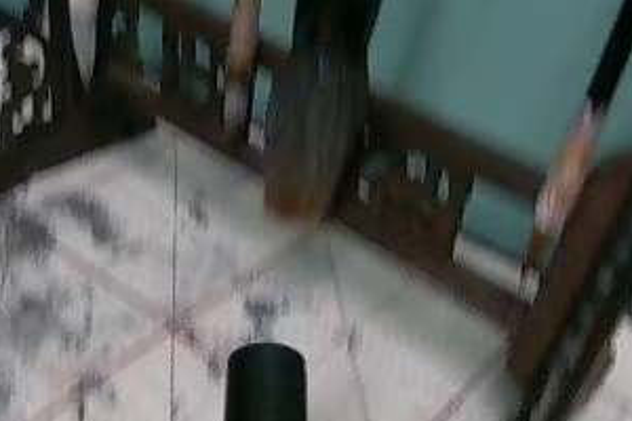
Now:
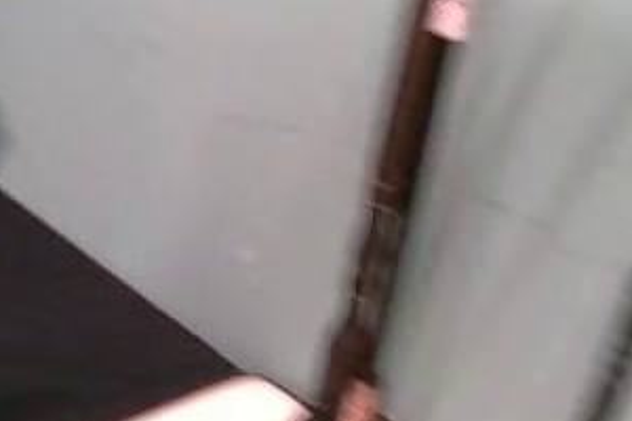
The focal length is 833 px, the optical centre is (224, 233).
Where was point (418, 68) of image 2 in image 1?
out of view
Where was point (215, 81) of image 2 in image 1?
out of view
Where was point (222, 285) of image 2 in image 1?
out of view
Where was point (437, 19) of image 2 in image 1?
out of view
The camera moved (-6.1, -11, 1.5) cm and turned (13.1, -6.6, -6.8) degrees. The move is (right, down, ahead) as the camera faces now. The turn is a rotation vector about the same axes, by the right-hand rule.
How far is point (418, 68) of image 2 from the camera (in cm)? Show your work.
In image 1: out of view, so can't triangulate
Depth ≈ 28.8 cm
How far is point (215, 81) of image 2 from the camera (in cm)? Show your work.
In image 1: out of view, so can't triangulate
Depth ≈ 51.8 cm
